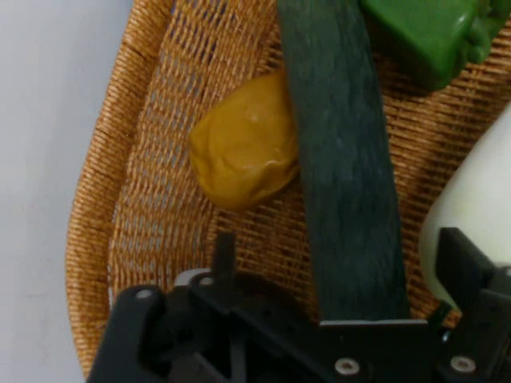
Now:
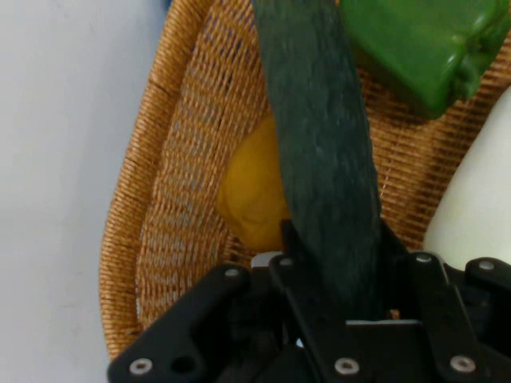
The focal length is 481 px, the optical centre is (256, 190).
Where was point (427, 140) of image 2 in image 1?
[431, 113]
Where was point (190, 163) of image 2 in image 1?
[169, 138]
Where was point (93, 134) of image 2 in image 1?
[64, 108]
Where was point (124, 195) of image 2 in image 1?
[94, 171]
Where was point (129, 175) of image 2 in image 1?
[100, 149]
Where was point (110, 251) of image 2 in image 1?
[78, 234]
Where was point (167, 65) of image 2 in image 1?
[143, 25]
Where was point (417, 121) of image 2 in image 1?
[420, 93]
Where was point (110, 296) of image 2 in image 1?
[78, 285]
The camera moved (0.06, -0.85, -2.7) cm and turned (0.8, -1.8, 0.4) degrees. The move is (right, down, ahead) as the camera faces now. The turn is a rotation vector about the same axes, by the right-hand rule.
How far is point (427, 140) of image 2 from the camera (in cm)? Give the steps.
Same point in image 1: (431, 113)
Lens distortion: small
Without the rotation = (431, 113) rotated by (-0.8, 1.8, -0.4) degrees = (447, 118)
Shift in y = 118 - 140 = -22 px
Pixels from centre = 118 - 190 = -72 px
Depth = (focal length * move down - pixels from centre * move ahead) / shift = (481 * (-0.85) - (-72) * (-2.7)) / (-22) = (-408.85 - 194.4) / (-22) = -603.25 / (-22) = 27.4 cm
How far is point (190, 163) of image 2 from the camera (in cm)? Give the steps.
Same point in image 1: (169, 138)
Lens distortion: small
Without the rotation = (169, 138) rotated by (-0.8, 1.8, -0.4) degrees = (184, 146)
Shift in y = 146 - 163 = -17 px
Pixels from centre = 146 - 190 = -44 px
Depth = (focal length * move down - pixels from centre * move ahead) / shift = (481 * (-0.85) - (-44) * (-2.7)) / (-17) = (-408.85 - 118.8) / (-17) = -527.65 / (-17) = 31.0 cm
